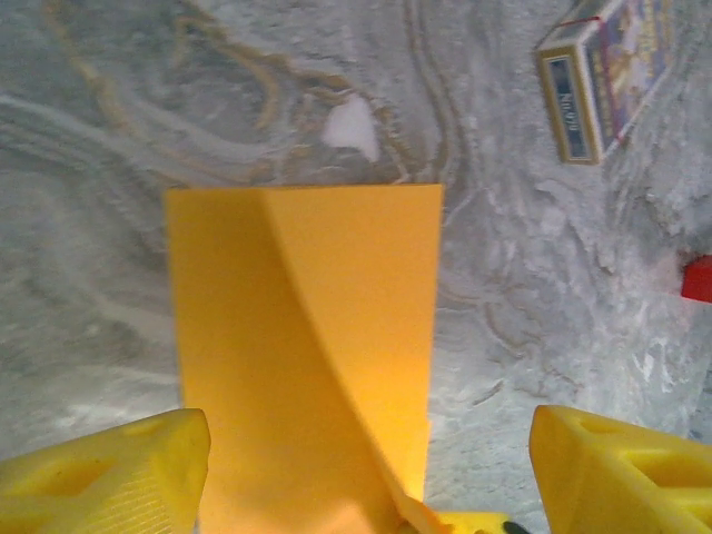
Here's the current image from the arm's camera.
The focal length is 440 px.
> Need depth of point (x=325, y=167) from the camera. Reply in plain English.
The camera sees point (x=325, y=167) at a depth of 5.2 in.
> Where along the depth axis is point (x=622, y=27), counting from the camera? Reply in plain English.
Point (x=622, y=27) is at a depth of 7.3 in.
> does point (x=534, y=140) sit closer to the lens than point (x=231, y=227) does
No.
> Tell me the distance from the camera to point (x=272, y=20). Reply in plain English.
The camera depth at point (x=272, y=20) is 4.4 in.
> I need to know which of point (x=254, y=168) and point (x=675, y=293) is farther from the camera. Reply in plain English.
In terms of distance to the camera, between point (x=254, y=168) and point (x=675, y=293) the larger belongs to point (x=675, y=293).
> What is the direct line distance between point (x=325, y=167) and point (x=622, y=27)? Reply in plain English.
Measured in 3D, the distance from point (x=325, y=167) to point (x=622, y=27) is 6.1 in.
